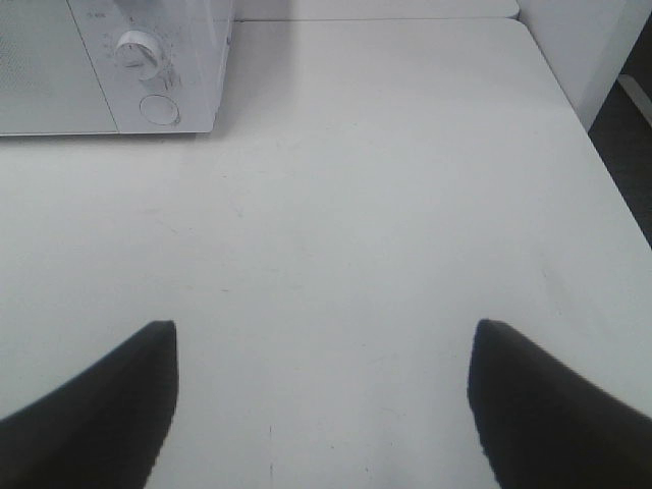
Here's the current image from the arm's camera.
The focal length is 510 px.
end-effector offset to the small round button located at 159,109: 5.9 inches left / 0.0 inches up / 15.7 inches forward
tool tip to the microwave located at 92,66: 16.7 inches
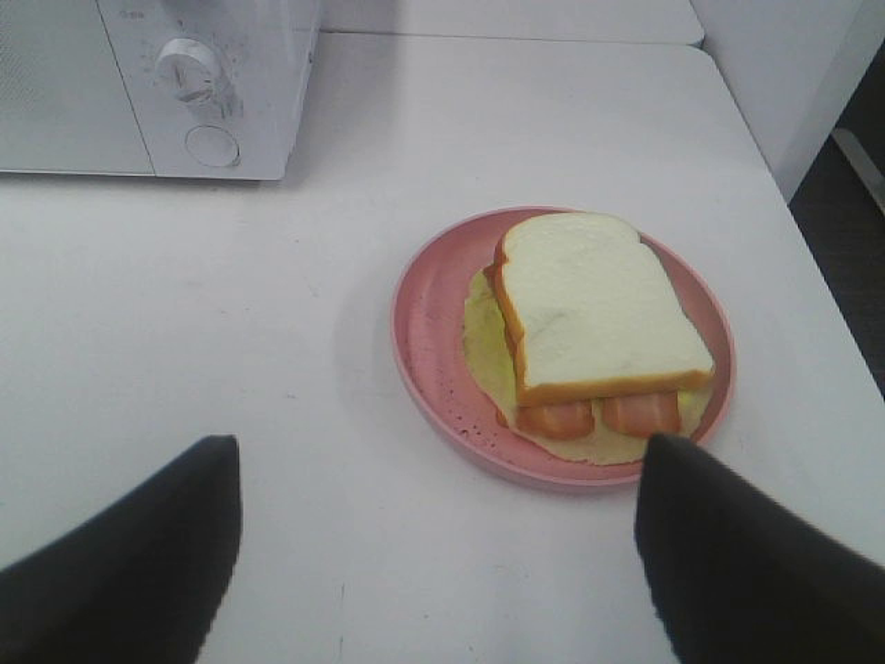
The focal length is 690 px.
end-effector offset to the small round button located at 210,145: 6.1 inches left / 0.2 inches up / 15.7 inches forward
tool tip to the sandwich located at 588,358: 10.5 inches
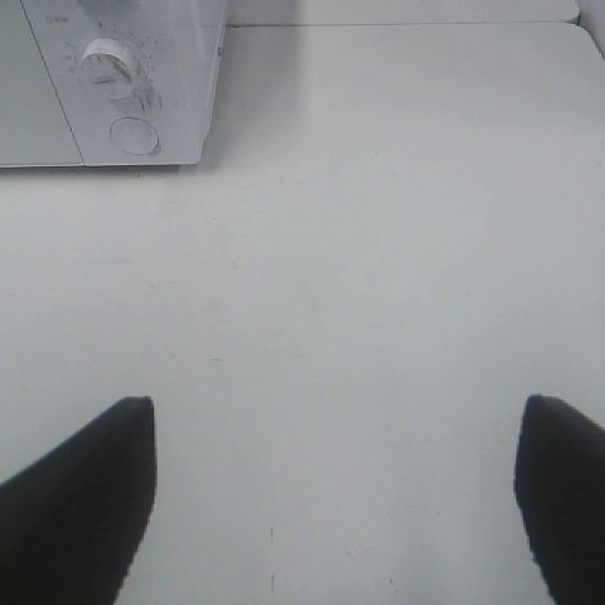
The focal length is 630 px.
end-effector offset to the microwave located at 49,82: 7.8 inches left / 1.6 inches up / 14.7 inches forward
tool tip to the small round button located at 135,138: 16.7 inches
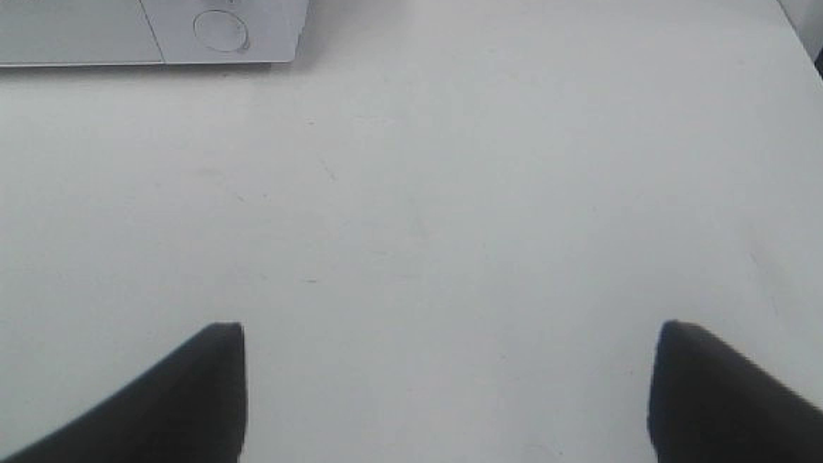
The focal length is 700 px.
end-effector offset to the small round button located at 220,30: 5.9 inches left / 0.0 inches up / 15.7 inches forward
